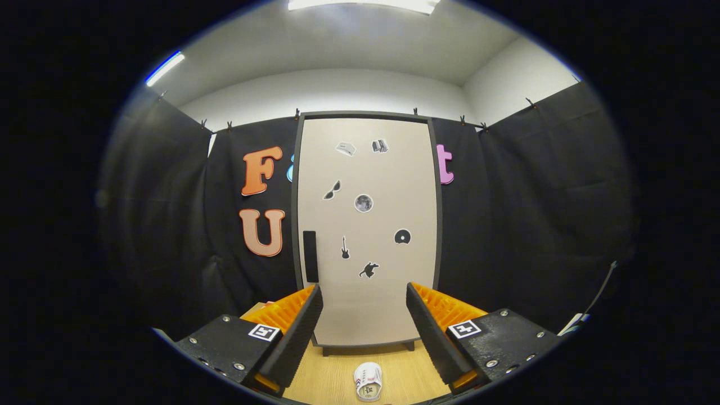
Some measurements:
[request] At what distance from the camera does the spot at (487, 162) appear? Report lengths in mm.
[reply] Roughly 1077 millimetres.
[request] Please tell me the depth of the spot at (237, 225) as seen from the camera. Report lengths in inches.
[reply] Roughly 37.3 inches.
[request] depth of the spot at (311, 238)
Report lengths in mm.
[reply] Roughly 372 millimetres.
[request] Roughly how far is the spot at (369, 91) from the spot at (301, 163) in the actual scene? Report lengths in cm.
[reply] Roughly 137.8 centimetres.
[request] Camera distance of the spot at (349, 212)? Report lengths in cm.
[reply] Roughly 39.2 centimetres.
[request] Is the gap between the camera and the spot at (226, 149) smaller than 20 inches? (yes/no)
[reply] No.
